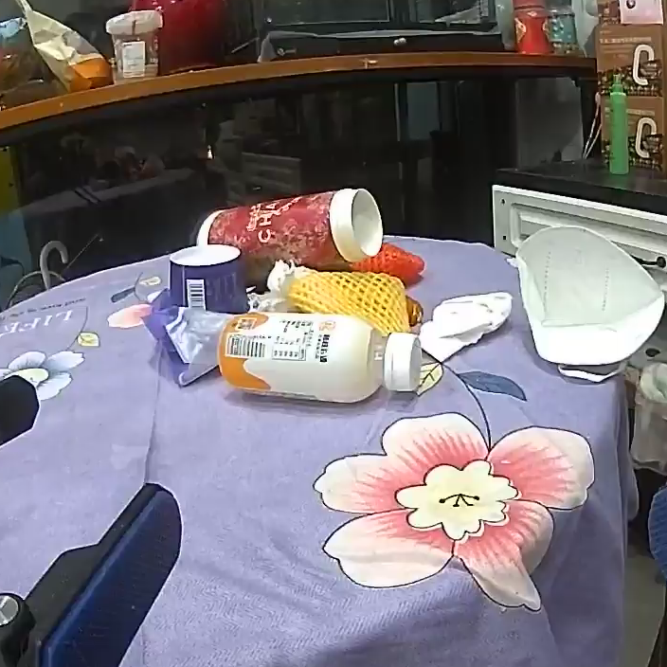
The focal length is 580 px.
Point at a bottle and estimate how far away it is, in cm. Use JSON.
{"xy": [315, 356], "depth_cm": 38.8}
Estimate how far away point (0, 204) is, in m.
1.23
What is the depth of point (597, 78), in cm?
116.4
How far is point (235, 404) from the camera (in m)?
0.40
